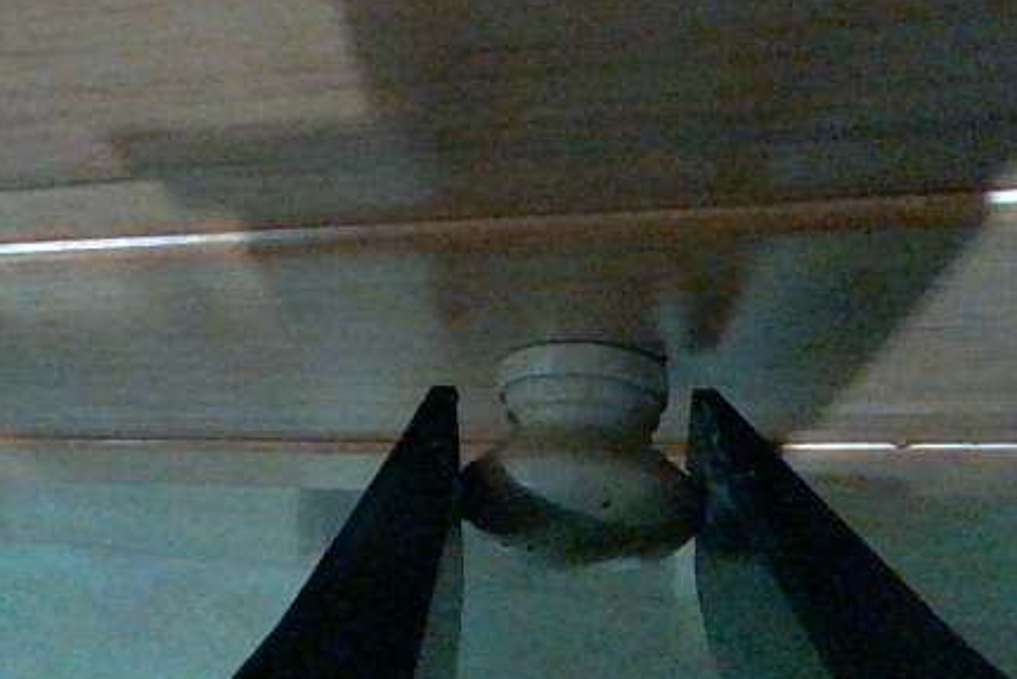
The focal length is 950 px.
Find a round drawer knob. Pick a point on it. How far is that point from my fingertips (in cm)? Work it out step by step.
Where the fingertips would meet: pixel (571, 427), depth ≈ 10.2 cm
Round drawer knob: pixel (575, 441), depth ≈ 8.8 cm
Forward = object depth - fingertip depth = 8.8 - 10.2 = -1.4 cm
Right of the fingertips ≈ -0.1 cm
Down from the fingertips ≈ -0.2 cm
Distance = sqrt(forward^2 + right^2 + down^2) = sqrt((-1.4)^2 + (-0.1)^2 + (-0.2)^2) = 1.4 cm
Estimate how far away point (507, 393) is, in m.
0.096
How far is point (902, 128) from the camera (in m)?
0.065
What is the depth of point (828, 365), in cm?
9.7
